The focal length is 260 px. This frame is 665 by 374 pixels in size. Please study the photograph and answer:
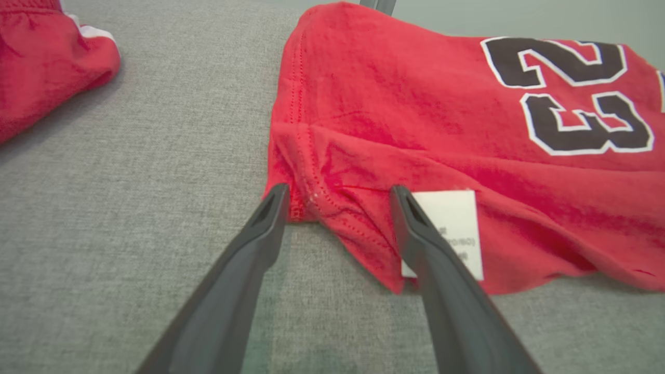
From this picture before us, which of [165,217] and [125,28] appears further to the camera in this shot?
[125,28]

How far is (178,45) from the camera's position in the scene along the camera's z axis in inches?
7.21

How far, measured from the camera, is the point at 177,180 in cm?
12.0

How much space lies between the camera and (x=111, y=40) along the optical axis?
0.154 meters

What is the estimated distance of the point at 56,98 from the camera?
0.120 meters

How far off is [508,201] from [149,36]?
0.255 meters

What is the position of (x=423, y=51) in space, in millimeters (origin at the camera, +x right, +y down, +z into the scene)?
(55, -76, 151)

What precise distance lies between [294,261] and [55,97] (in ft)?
0.473

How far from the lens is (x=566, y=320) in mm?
110

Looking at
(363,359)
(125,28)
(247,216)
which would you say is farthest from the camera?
(125,28)

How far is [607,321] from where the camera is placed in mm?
112

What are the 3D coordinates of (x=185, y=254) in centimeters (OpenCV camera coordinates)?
(-6.0, 3.1, 10.3)

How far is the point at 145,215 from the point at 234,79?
0.102 m

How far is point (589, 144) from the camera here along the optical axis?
0.127 metres

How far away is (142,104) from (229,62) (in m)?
0.064

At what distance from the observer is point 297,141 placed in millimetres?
116

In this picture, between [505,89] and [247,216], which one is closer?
[247,216]
